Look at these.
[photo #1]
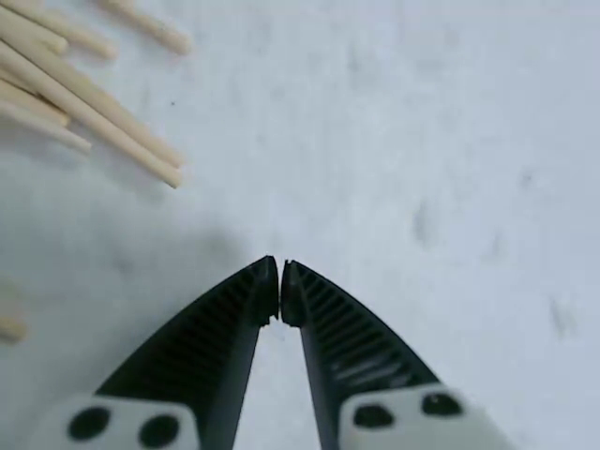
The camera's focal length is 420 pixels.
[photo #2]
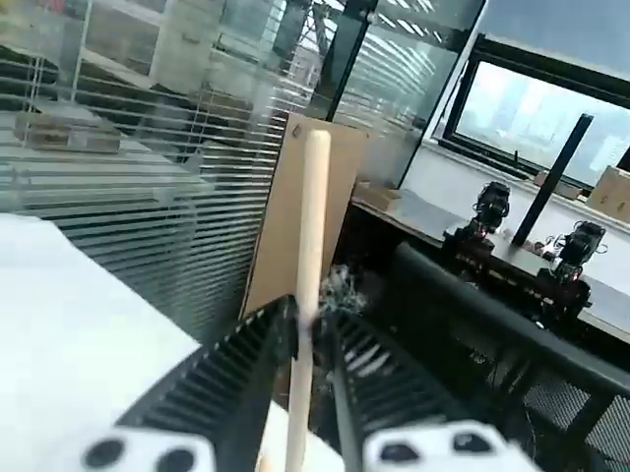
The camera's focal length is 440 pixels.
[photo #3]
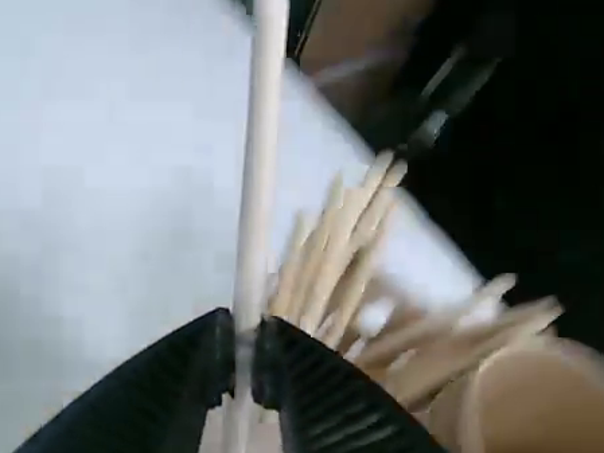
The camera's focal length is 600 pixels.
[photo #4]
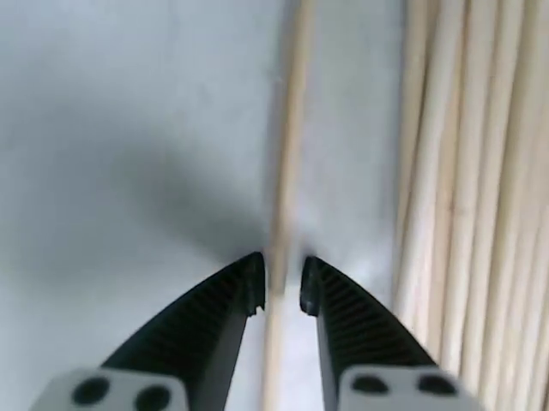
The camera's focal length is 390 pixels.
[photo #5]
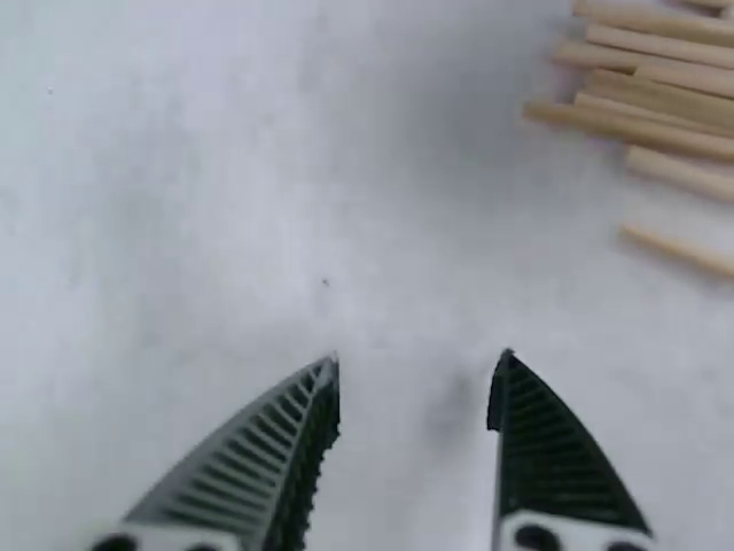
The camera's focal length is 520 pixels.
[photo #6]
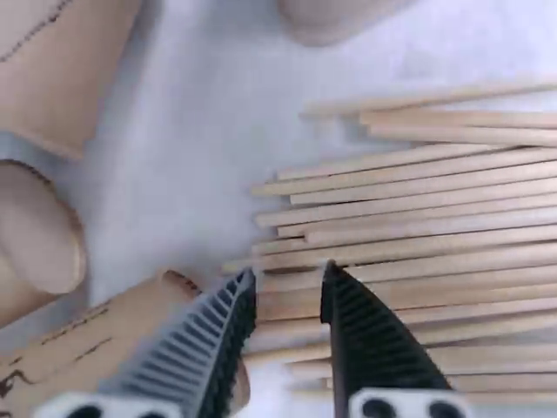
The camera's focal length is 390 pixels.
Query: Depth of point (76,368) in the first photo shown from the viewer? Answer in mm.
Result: 137
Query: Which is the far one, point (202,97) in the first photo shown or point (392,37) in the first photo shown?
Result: point (392,37) in the first photo shown
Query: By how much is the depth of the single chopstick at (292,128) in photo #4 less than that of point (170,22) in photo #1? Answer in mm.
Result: 31
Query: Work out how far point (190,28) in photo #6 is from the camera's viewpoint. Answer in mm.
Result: 167
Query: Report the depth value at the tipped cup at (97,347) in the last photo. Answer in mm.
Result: 114
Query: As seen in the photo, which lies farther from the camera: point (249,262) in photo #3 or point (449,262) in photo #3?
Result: point (449,262) in photo #3
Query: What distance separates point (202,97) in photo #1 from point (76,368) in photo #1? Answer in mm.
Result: 103
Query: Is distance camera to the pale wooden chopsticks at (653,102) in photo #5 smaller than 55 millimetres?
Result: No
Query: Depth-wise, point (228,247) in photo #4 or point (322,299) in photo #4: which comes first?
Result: point (322,299) in photo #4
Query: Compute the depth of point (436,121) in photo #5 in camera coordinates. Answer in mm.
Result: 150
